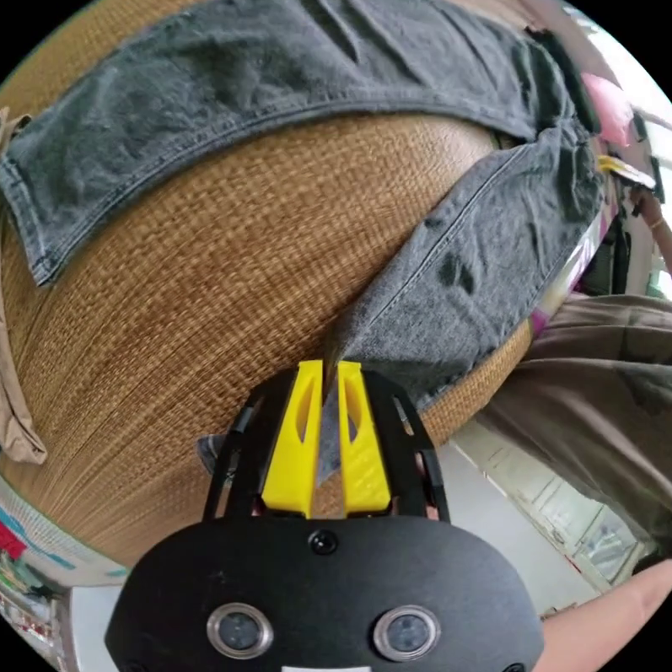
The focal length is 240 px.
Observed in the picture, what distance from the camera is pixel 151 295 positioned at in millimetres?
187

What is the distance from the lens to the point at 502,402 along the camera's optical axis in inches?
17.92

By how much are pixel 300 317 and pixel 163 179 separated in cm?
19.5

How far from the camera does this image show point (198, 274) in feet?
0.654

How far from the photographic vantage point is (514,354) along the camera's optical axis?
0.433 m

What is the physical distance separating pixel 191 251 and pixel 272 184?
0.097 m

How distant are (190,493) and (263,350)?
0.877 ft

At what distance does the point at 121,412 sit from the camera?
0.205 metres

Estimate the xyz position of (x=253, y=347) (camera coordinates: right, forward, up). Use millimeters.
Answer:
(-87, 241, -11)

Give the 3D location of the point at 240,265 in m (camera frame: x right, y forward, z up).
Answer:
(-0.089, 0.211, 0.068)

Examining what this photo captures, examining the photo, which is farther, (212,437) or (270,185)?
(212,437)

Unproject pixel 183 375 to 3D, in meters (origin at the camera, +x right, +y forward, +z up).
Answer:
(-0.165, 0.223, -0.040)

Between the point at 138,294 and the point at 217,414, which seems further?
the point at 217,414

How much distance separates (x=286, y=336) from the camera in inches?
9.86

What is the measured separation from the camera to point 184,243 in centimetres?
18.5

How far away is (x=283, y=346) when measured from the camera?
0.253 metres

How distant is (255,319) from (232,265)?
58mm

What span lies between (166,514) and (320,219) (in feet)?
1.634

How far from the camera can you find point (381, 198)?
0.770ft

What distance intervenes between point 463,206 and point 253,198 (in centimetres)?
25.5
